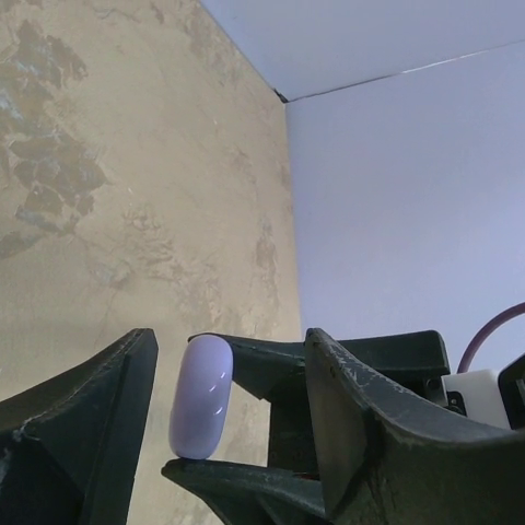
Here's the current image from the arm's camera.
**Question:** how far is the lilac puck at pixel (199, 407) away from the gripper tips
Roughly is fine. Don't use digits.
**Answer:** Three centimetres.

